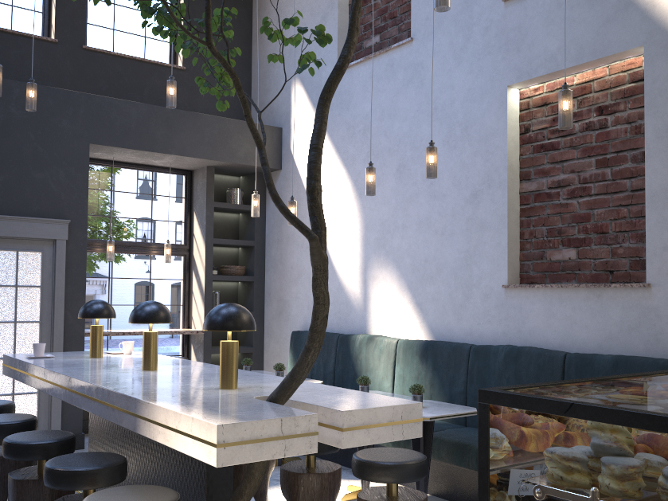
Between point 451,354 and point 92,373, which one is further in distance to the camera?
point 451,354

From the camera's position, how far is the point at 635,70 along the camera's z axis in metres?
4.95

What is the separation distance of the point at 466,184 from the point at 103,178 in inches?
163

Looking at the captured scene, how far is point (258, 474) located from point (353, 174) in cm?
448

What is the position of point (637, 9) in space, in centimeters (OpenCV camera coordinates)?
(204, -162, 480)

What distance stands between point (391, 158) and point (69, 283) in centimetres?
334

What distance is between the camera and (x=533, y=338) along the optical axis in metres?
5.34

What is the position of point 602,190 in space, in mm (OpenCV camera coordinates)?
(1932, -429, 5103)

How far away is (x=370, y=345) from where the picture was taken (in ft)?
21.7

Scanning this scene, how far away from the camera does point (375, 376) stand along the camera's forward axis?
650cm

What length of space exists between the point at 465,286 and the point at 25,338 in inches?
161

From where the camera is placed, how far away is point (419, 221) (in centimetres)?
641

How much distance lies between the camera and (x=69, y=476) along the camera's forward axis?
3077 mm

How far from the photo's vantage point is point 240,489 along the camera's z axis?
10.6 feet

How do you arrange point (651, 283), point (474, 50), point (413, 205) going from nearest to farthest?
point (651, 283) → point (474, 50) → point (413, 205)

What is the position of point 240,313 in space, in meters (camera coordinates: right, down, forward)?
(-0.45, 0.30, 3.38)

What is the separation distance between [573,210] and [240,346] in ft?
15.4

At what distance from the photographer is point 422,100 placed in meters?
6.46

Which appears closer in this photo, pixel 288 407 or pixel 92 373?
pixel 288 407

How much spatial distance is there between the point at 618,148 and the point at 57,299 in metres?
5.09

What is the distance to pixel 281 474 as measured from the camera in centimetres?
395

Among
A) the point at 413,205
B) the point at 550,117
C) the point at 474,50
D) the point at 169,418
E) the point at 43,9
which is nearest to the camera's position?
the point at 169,418

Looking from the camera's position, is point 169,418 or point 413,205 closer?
point 169,418
